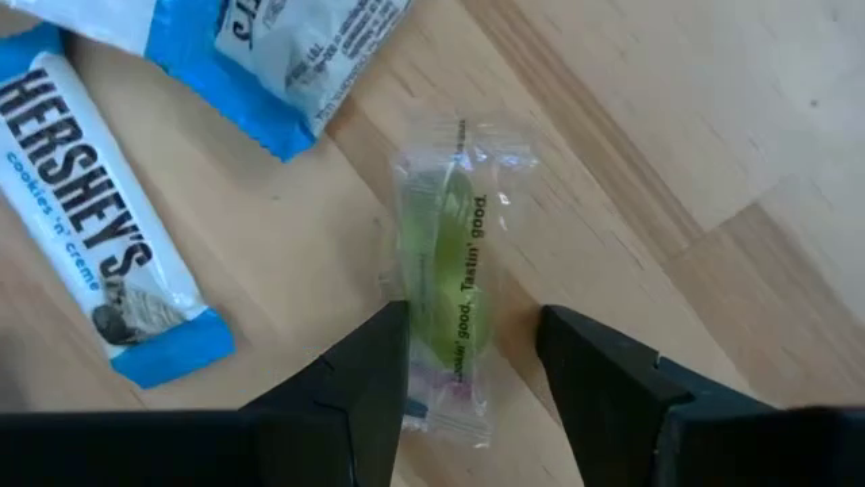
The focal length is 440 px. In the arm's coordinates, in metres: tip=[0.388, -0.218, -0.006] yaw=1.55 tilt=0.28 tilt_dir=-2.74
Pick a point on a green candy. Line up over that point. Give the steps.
Green candy: at (446, 292)
Spot straight below the gripper: (484, 318)
Error right in the image: about -0.009 m
Error up in the image: about 0.007 m
Image right, in the arm's axes = (cos(yaw), sin(yaw)) = (cos(1.55), sin(1.55)) = (0.021, 1.000)
Image up, in the arm's axes = (-sin(yaw), cos(yaw)) = (-1.000, 0.021)
Move = error right * image right + error up * image up = -0.009 * (0.021, 1.000) + 0.007 * (-1.000, 0.021) = (-0.007, -0.009) m
Target = tip + move = (0.388, -0.218) + (-0.007, -0.009) = (0.381, -0.227) m
Length of the move = sqrt((-0.007)^2 + (-0.009)^2) = 0.011 m
Already lined up (within 0.02 m)? 0.011 < 0.02, so yes
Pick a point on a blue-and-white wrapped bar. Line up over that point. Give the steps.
Blue-and-white wrapped bar: at (292, 49)
Spot straight below the gripper: (484, 318)
Error right in the image: about -0.039 m
Error up in the image: about 0.059 m
Image right, in the arm's axes = (cos(yaw), sin(yaw)) = (cos(1.55), sin(1.55)) = (0.021, 1.000)
Image up, in the arm's axes = (-sin(yaw), cos(yaw)) = (-1.000, 0.021)
Move = error right * image right + error up * image up = -0.039 * (0.021, 1.000) + 0.059 * (-1.000, 0.021) = (-0.060, -0.038) m
Target = tip + move = (0.388, -0.218) + (-0.060, -0.038) = (0.328, -0.256) m
Length of the move = sqrt((-0.060)^2 + (-0.038)^2) = 0.071 m
Already lined up (within 0.02 m)? 0.071 >= 0.02, so no
